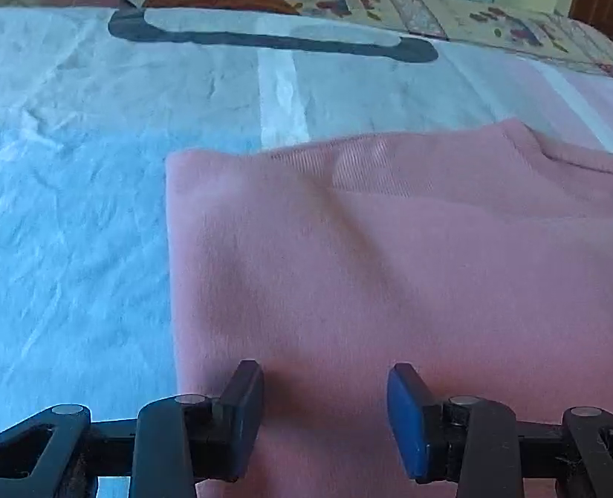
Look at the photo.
camera proximity the surface at [597, 280] vs the surface at [305, 405]: the surface at [305, 405]
measured distance the surface at [305, 405] to the surface at [471, 406]: 0.062 m
the surface at [301, 175] distance from lens: 0.238 m
the surface at [498, 350] distance from viewpoint: 0.173 m
sensor-to-surface at [317, 442] distance: 0.143 m
foreground pick, the surface at [480, 369] vs the surface at [471, 406]: the surface at [471, 406]
